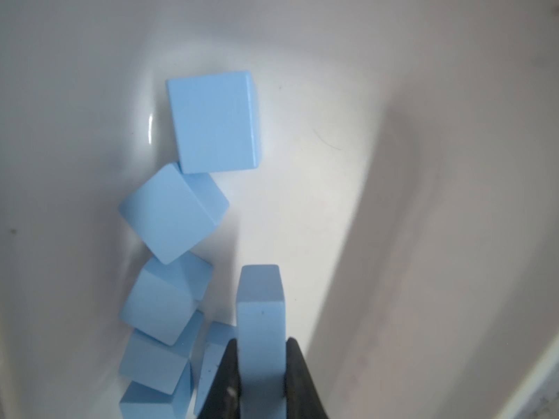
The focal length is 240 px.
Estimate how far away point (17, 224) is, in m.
0.067
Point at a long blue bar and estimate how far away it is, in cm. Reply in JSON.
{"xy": [261, 315], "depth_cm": 6.6}
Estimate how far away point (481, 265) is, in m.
0.085
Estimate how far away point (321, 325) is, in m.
0.143
